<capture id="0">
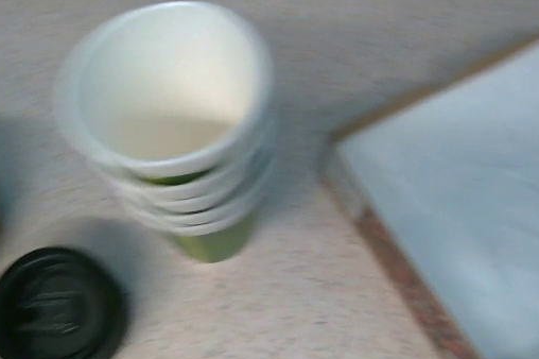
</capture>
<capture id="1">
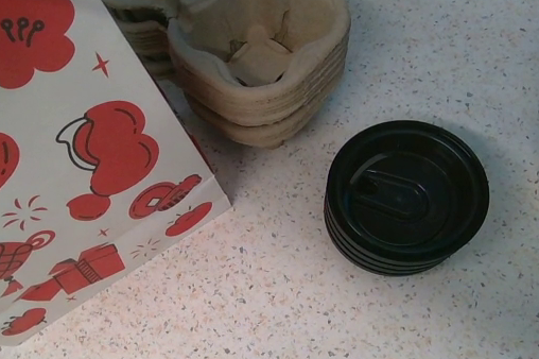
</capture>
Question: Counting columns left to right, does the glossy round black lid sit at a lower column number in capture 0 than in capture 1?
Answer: Yes

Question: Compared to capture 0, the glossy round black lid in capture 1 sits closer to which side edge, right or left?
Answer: Right

